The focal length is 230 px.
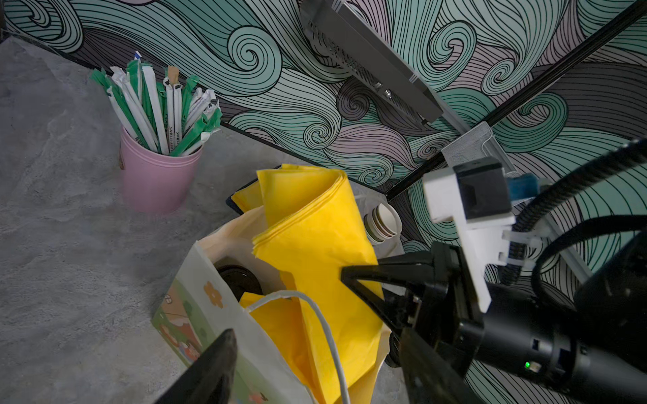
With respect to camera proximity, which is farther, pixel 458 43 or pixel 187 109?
pixel 458 43

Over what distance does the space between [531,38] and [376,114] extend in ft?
1.419

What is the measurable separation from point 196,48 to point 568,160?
3.343 ft

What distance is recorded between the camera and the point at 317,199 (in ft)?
0.615

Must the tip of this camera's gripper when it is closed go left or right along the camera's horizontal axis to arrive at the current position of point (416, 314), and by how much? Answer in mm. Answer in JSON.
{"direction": "right", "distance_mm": 77}

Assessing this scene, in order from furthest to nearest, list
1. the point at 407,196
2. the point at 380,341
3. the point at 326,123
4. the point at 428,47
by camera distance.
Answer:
the point at 407,196 → the point at 326,123 → the point at 428,47 → the point at 380,341

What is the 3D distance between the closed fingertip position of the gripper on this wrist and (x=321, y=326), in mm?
121

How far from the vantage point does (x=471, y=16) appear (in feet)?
1.818

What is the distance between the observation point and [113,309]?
332 mm

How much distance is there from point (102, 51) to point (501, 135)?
3.761ft

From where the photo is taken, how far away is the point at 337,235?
0.654 feet

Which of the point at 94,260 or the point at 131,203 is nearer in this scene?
the point at 94,260

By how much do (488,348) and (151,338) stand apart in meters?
0.422

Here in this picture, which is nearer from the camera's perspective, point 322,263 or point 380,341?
point 322,263

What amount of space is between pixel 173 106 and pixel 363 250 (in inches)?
13.63

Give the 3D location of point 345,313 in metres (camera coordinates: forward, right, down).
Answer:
(0.219, 0.026, 0.095)

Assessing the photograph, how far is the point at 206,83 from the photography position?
0.594 m

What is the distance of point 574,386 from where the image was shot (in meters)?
0.137

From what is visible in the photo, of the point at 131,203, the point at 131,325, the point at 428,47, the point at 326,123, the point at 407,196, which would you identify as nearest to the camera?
the point at 131,325

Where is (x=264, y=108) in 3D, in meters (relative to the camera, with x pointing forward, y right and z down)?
(0.676, -0.161, -0.276)

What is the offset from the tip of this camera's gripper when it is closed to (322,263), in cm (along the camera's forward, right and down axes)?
(11.3, 0.5, -0.4)

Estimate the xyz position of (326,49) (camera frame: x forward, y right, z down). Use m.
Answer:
(0.431, 0.015, -0.281)

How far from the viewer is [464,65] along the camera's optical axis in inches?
25.62

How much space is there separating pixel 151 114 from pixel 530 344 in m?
0.490

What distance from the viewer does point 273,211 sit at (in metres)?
0.211

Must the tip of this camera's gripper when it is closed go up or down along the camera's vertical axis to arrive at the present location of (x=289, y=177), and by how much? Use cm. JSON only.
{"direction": "up", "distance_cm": 7.7}

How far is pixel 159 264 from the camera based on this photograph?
393 millimetres
